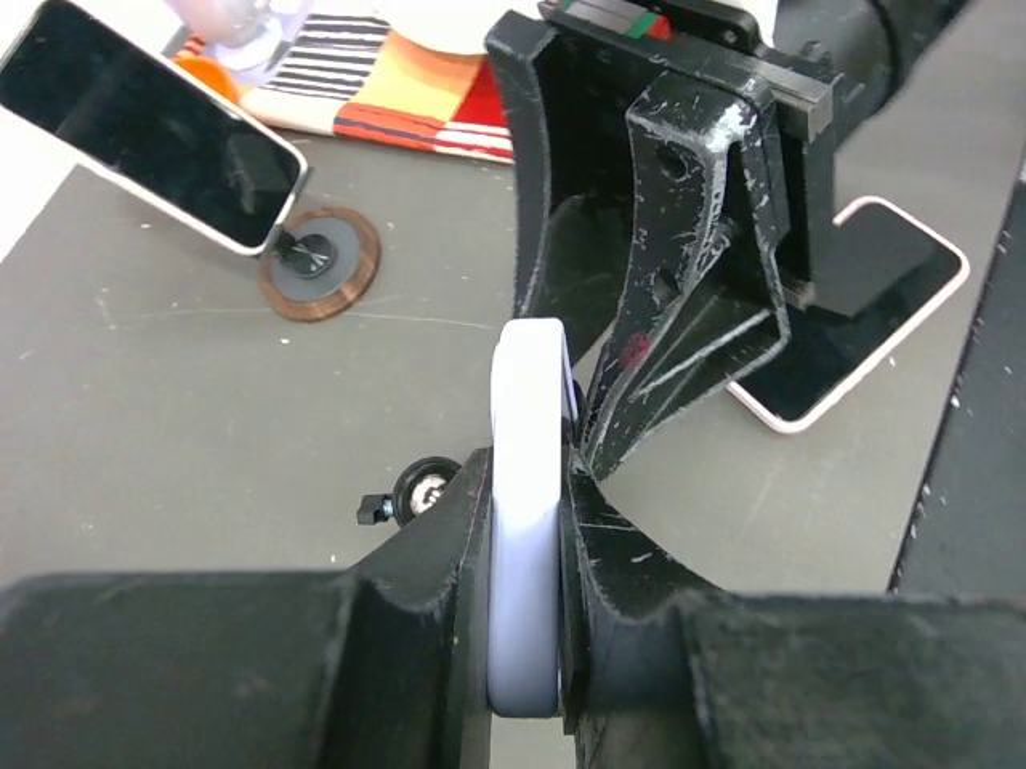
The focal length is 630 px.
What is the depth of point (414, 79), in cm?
49.5
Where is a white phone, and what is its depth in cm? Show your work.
Position in the image: (145, 124)
Edges: (117, 184), (183, 74)
Apparent span = √((183 - 117)² + (184 - 74)²) = 128 px
Actual span ≈ 7.4 cm
Depth = focal length × actual span / apparent span = 630 × 7.4 / 128 = 36.4 cm
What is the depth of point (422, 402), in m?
0.405
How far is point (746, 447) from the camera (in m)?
0.354
